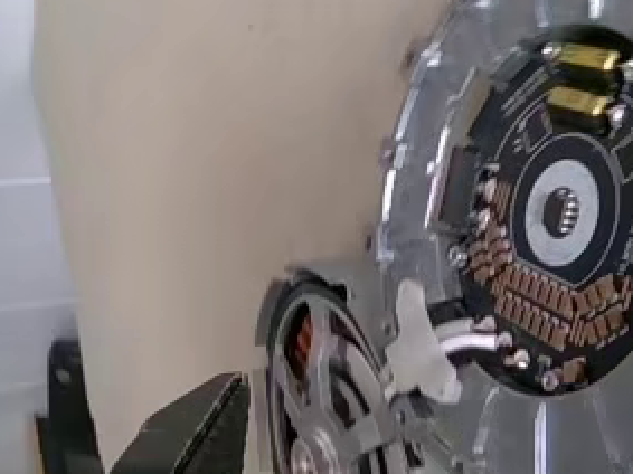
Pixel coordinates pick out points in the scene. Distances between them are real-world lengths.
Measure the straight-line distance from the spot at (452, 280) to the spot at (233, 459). around 5.1 cm
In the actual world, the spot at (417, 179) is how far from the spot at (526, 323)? around 3.1 cm
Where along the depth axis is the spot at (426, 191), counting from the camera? around 13.9 cm
